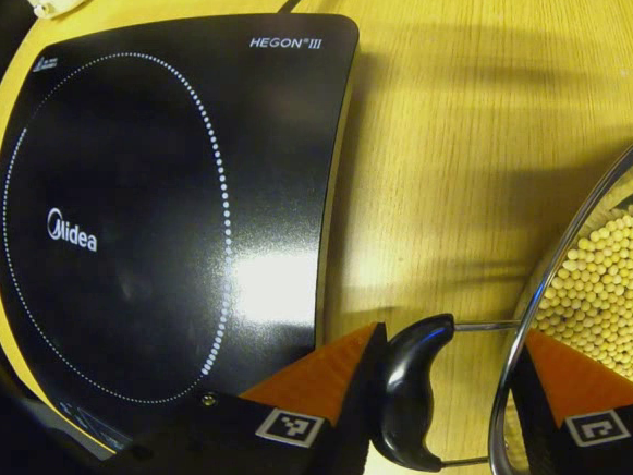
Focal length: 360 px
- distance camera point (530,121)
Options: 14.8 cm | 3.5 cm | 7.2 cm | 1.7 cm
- 14.8 cm
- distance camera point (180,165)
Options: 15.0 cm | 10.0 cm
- 15.0 cm
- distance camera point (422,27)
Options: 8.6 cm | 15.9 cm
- 15.9 cm
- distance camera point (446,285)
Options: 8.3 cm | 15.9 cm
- 15.9 cm
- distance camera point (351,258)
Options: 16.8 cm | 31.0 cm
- 16.8 cm
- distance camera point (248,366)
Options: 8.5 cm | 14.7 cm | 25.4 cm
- 14.7 cm
